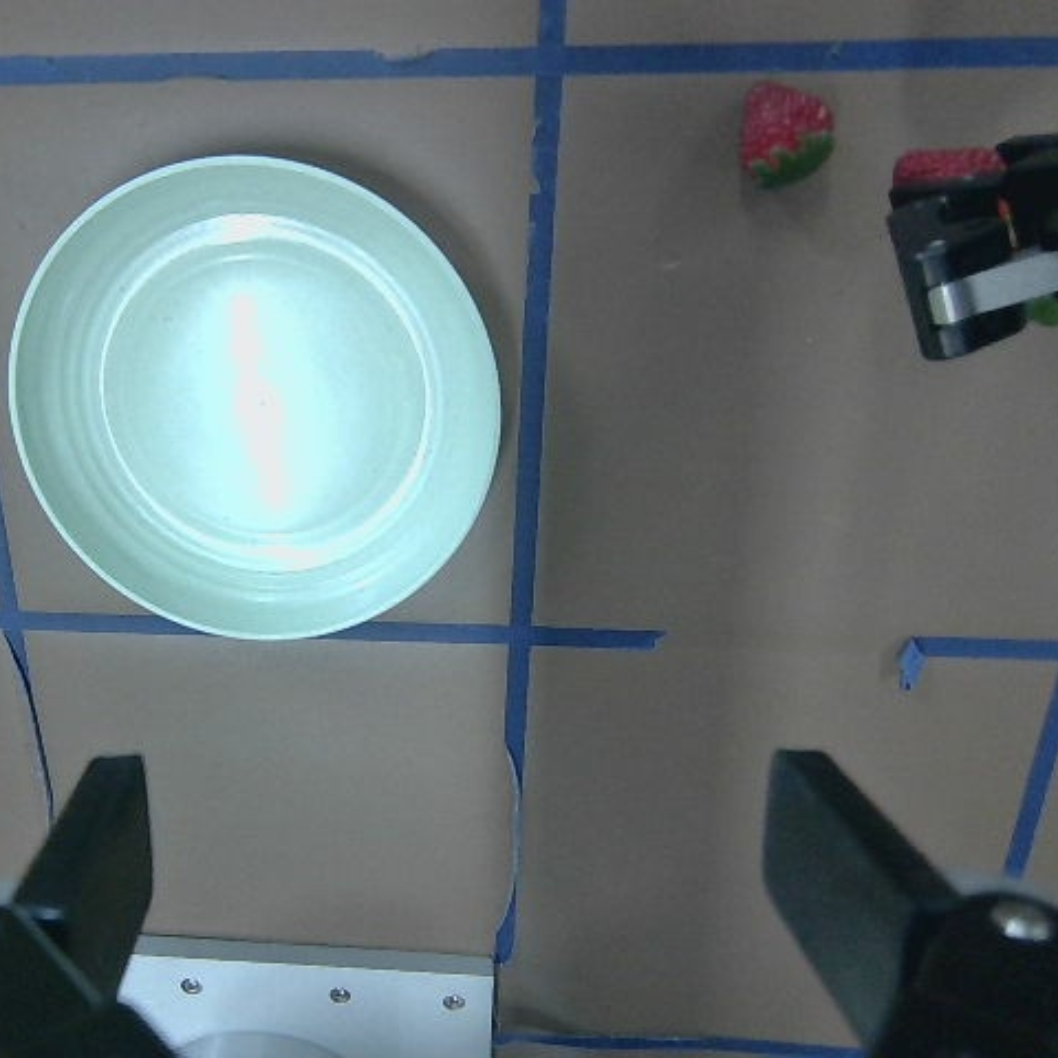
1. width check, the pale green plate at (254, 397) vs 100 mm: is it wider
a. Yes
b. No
a. Yes
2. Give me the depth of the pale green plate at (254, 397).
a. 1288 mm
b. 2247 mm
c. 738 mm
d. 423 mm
d. 423 mm
